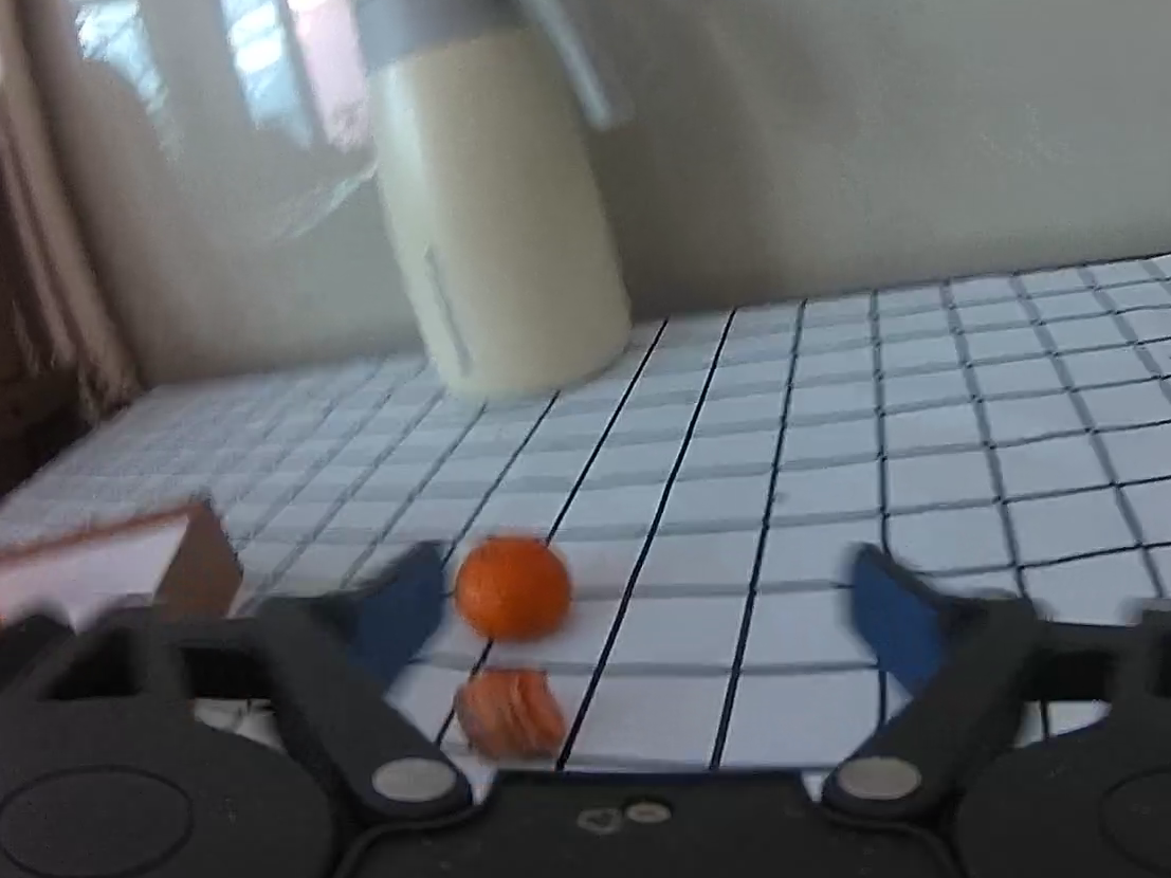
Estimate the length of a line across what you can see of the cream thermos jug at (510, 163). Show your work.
Actual span: about 12.4 cm
Endpoints: (382, 194), (583, 146)
Span in pixels = sqrt((583 - 382)^2 + (194 - 146)^2) = 207 px
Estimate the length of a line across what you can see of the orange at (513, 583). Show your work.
Actual span: about 3.7 cm
Endpoints: (513, 536), (513, 640)
Span in pixels = 640 - 536 = 104 px
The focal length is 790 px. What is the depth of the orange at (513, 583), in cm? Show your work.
Depth = focal length * actual span / span in pixels = 790 * 3.7 / 104 = 28.1 cm
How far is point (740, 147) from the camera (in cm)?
51.2
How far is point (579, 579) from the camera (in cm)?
30.3
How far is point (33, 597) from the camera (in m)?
0.331
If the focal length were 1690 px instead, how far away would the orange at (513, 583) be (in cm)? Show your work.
Depth = focal length * actual span / span in pixels = 1690 * 3.7 / 104 = 60.1 cm
